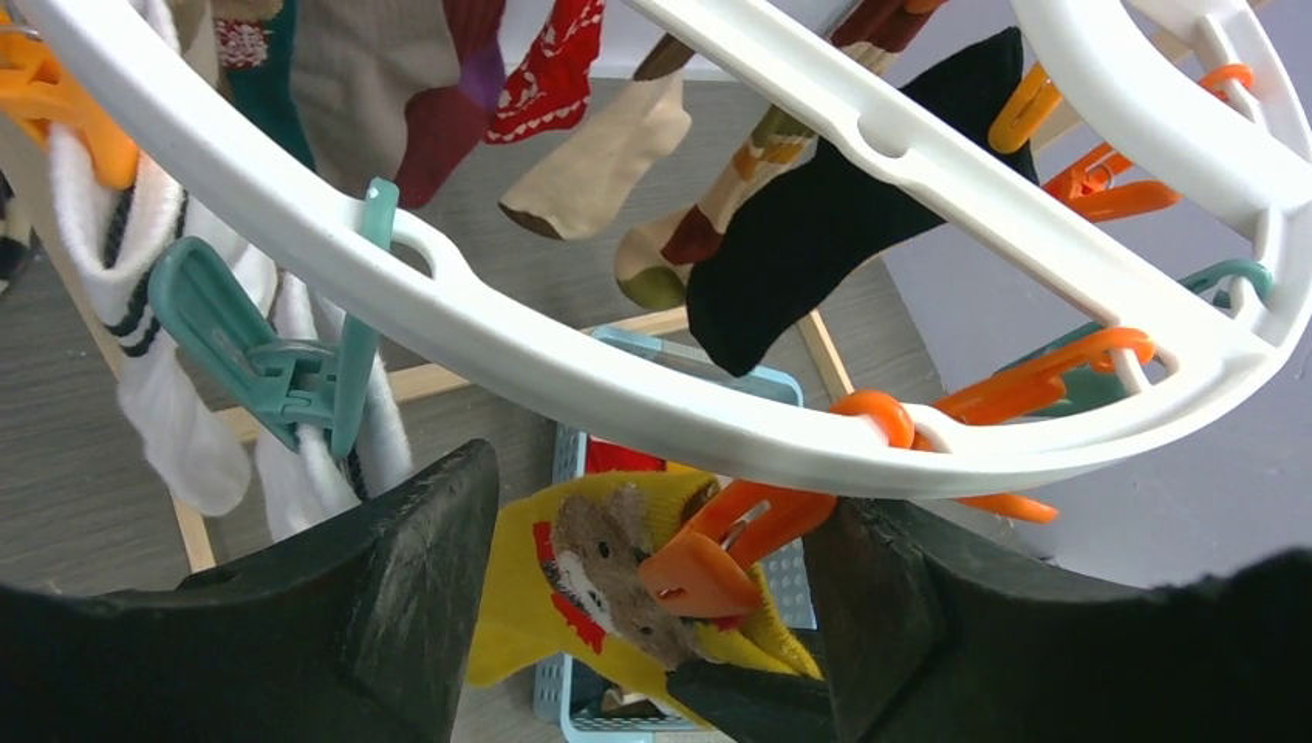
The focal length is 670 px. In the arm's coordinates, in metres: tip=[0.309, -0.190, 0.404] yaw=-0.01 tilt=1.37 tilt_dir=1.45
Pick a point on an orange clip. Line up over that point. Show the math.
Orange clip: at (695, 576)
Where the gripper would land: (385, 629)
Gap right in the picture: about 0.006 m
Gap up in the picture: about -0.028 m, after correcting for the viewing angle (in raw pixels, the point is above the landing spot)
Picture right, in the arm's axes = (cos(yaw), sin(yaw)) = (cos(-0.01), sin(-0.01)) = (1.000, -0.010)
Picture up, in the arm's axes = (-sin(yaw), cos(yaw)) = (0.010, 1.000)
Move = gap right * picture right + gap up * picture up = 0.006 * (1.000, -0.010) + (-0.028) * (0.010, 1.000) = (0.006, -0.028) m
New position = tip + move = (0.309, -0.190) + (0.006, -0.028) = (0.315, -0.218) m
Distance to move = sqrt(0.006^2 + (-0.028)^2) = 0.029 m
Lined up already (within 0.02 m)? 0.029 >= 0.02, so no
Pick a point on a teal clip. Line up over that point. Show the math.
Teal clip: at (297, 380)
Where the gripper would land: (385, 629)
Gap right in the picture: about -0.071 m
Gap up in the picture: about 0.006 m
Picture right, in the arm's axes = (cos(yaw), sin(yaw)) = (cos(-0.01), sin(-0.01)) = (1.000, -0.010)
Picture up, in the arm's axes = (-sin(yaw), cos(yaw)) = (0.010, 1.000)
Move = gap right * picture right + gap up * picture up = -0.071 * (1.000, -0.010) + 0.006 * (0.010, 1.000) = (-0.071, 0.007) m
New position = tip + move = (0.309, -0.190) + (-0.071, 0.007) = (0.238, -0.183) m
Distance to move = sqrt((-0.071)^2 + 0.007^2) = 0.071 m
Lined up already (within 0.02 m)? 0.071 >= 0.02, so no
